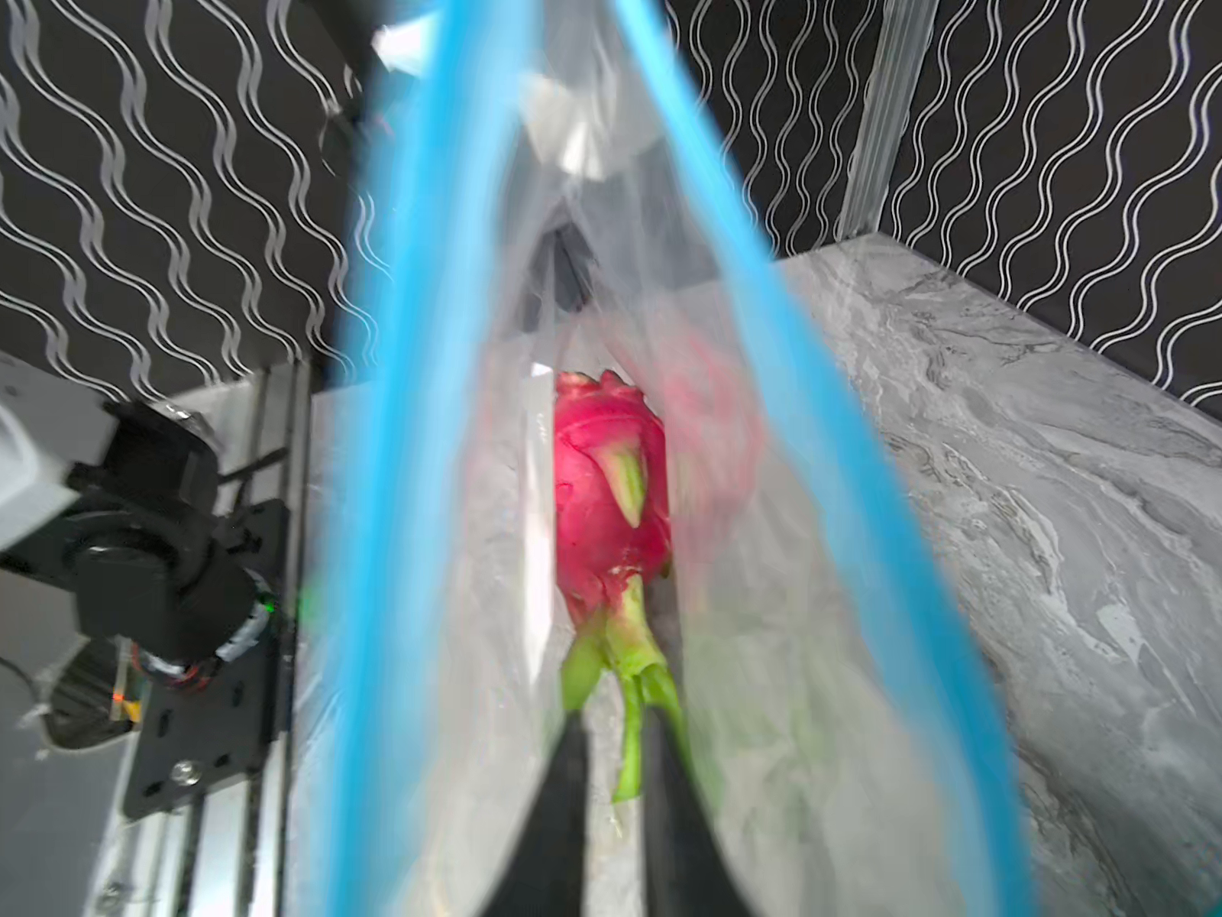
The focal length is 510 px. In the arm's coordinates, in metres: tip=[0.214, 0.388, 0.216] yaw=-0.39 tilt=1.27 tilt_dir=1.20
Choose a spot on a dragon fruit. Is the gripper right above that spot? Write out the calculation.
Dragon fruit: pixel (612, 510)
Going straight down, the gripper lands at: (635, 914)
Gap right in the picture ≈ -0.009 m
Gap up in the picture ≈ 0.133 m
Picture right, in the arm's axes = (cos(yaw), sin(yaw)) = (cos(-0.39), sin(-0.39)) = (0.925, -0.380)
Picture up, in the arm's axes = (-sin(yaw), cos(yaw)) = (0.380, 0.925)
Move = gap right × picture right + gap up × picture up = -0.009 × (0.925, -0.380) + 0.133 × (0.380, 0.925) = (0.042, 0.126) m
Target = tip + move = (0.214, 0.388) + (0.042, 0.126) = (0.256, 0.514) m
Distance to move = √(0.042² + 0.126²) = 0.133 m
Lined up (within 0.02 m)? 0.133 ≥ 0.02, so no
